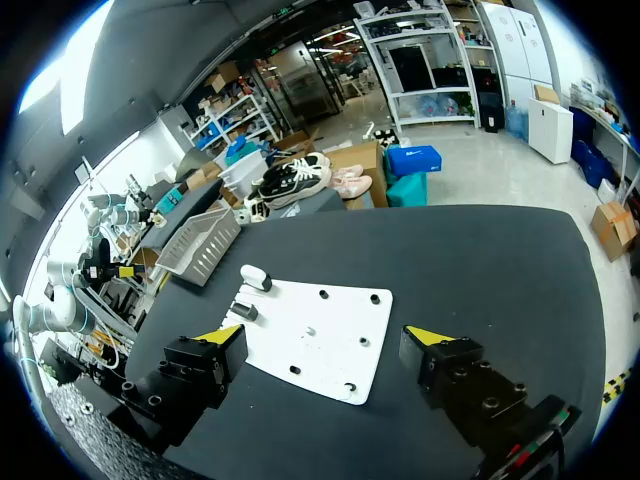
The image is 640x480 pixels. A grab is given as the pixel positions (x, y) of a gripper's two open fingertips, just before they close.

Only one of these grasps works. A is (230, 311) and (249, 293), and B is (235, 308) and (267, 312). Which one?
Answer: B

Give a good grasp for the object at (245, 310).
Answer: [[239, 327], [256, 300]]

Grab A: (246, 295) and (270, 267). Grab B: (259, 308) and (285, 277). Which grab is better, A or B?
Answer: A

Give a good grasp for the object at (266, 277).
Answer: [[245, 284], [275, 279]]

